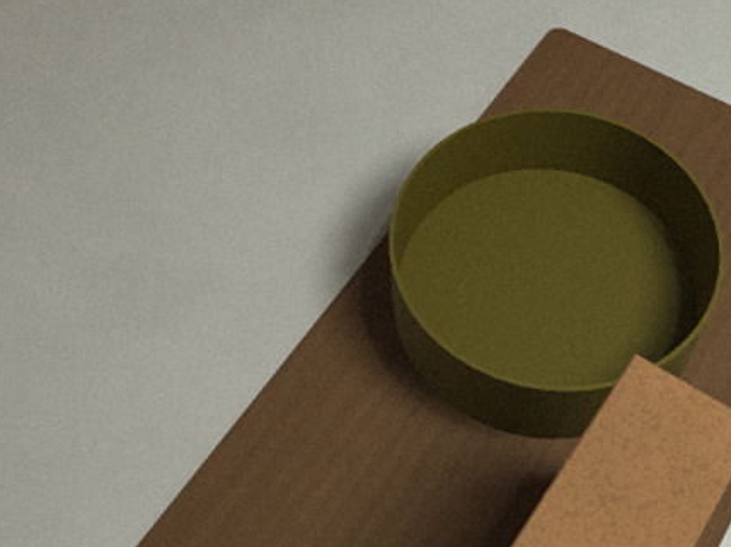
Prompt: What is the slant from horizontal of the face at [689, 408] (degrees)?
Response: 0 degrees.

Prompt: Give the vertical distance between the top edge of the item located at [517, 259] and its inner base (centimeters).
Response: 4.6cm.

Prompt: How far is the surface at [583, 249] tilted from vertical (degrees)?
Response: 90 degrees.

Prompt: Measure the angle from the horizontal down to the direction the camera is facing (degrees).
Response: 59 degrees.

